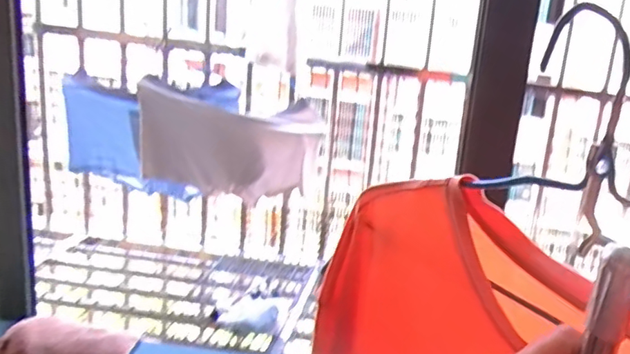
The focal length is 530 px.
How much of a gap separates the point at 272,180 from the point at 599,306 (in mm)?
950

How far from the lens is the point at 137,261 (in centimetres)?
132.4

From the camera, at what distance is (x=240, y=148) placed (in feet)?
3.916

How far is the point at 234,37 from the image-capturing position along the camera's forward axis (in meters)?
1.309

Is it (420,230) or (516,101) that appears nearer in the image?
(420,230)

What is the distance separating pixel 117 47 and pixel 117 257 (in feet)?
1.645

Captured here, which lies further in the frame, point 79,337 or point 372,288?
point 79,337

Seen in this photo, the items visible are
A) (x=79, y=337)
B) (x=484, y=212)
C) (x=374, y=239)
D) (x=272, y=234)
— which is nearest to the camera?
(x=484, y=212)

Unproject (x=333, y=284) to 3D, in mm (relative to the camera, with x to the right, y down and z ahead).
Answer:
(19, 95, 470)

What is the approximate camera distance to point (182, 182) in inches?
51.59

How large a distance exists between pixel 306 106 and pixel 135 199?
514 millimetres

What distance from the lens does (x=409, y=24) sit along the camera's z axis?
1.163 metres

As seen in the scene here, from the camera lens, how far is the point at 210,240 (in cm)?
135.7

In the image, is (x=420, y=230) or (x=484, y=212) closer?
(x=484, y=212)

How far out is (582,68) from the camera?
106.3 centimetres

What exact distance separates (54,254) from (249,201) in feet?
1.486

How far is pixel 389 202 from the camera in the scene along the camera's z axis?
41.0 cm

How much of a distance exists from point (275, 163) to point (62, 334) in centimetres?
52.8

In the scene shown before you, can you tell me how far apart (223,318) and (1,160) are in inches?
17.59

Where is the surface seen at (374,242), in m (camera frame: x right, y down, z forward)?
(0.051, 0.054, 0.435)

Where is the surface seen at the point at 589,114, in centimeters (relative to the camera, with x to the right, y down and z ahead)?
(60.9, -13.9, 109.5)

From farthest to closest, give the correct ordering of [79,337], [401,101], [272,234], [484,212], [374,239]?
1. [272,234]
2. [401,101]
3. [79,337]
4. [374,239]
5. [484,212]

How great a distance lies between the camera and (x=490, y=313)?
1.126 ft
